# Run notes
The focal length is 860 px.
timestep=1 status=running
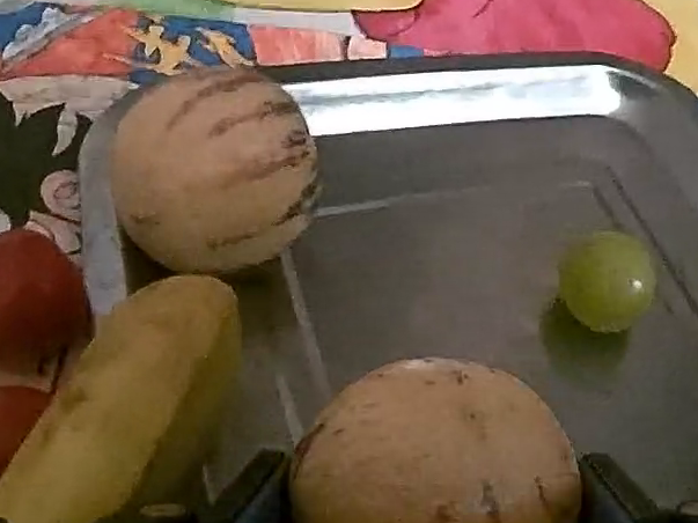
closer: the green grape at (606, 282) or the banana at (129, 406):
banana
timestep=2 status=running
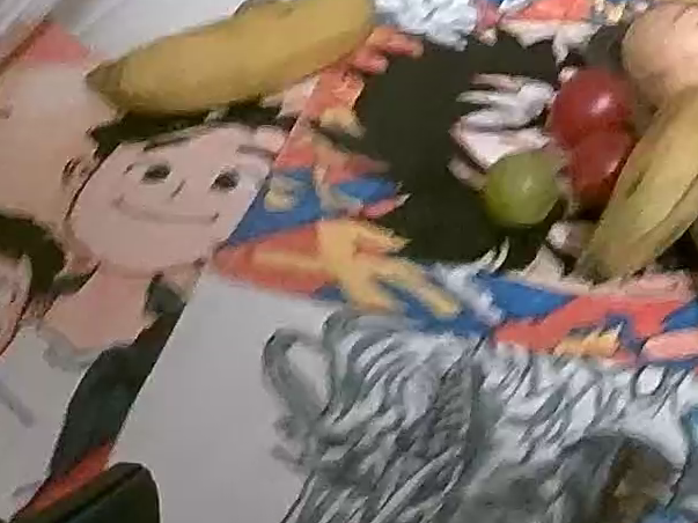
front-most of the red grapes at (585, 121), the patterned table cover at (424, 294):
patterned table cover
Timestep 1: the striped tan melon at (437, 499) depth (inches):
4.9
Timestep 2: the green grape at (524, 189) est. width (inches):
1.1
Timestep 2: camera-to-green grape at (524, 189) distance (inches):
11.2
